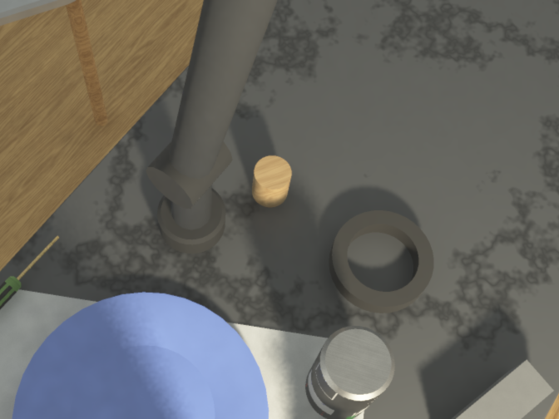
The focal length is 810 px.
front-most of the screwdriver at (2, 294), the can at (349, 372)	the can
the cylinder at (271, 181) distance from viewpoint	85.3 centimeters
distance from the surface at (467, 406) to the screwdriver at (2, 294)	47.9 centimeters
